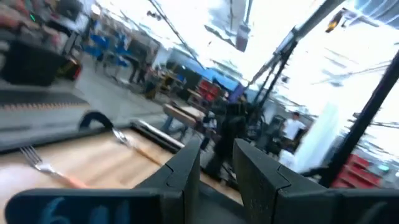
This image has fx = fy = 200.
**Question:** In the wrist cam view, is the fork located at 37,163 up or down from where the gripper points, and by how much (mm)?
**Answer:** Offset is 163 millimeters down.

**Question:** Which direction, left or right, aligns the end effector with the fork located at 37,163?
**Answer:** Left, that's it.

**Question:** By how much should the gripper move forward to bring its tips level with the fork located at 37,163 (mm)?
**Answer:** Around 227 millimeters forward.

